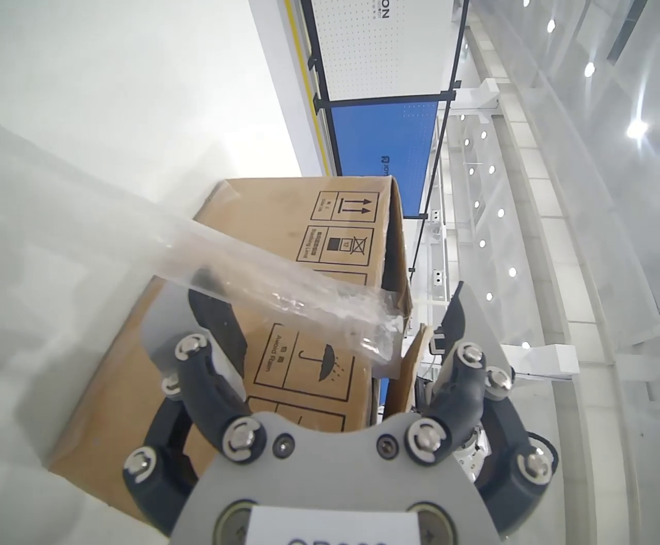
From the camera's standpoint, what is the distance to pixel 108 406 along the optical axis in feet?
0.432

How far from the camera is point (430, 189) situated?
281.3cm

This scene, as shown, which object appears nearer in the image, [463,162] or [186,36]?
[186,36]

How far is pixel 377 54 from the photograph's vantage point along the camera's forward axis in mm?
1781

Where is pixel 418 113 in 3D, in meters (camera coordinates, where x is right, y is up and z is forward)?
(0.715, 1.387, 2.100)

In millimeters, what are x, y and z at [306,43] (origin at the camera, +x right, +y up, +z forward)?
(-239, 1796, 1839)

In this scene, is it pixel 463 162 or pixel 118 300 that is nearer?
pixel 118 300

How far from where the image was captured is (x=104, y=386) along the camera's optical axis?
13.7 cm

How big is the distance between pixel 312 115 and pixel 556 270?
9258 mm

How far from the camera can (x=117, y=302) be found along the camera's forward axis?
152mm

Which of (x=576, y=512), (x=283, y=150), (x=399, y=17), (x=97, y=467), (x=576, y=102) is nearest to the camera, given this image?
(x=97, y=467)

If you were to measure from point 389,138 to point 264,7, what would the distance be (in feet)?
4.720

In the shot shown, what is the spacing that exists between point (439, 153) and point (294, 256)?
2721 millimetres

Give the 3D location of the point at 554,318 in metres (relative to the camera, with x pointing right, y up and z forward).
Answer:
(7.079, -1.491, 7.698)

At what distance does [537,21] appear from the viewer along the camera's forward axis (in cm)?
758.4

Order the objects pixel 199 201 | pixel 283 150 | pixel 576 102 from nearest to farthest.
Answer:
1. pixel 199 201
2. pixel 283 150
3. pixel 576 102

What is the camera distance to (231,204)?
0.688ft

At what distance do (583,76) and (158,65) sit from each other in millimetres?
11941

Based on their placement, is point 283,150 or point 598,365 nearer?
point 283,150

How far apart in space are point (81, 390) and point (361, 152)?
2.773 metres

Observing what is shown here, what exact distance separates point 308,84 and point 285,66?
0.451 metres

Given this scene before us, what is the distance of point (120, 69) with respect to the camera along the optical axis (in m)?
0.138

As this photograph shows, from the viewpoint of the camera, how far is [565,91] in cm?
749.8
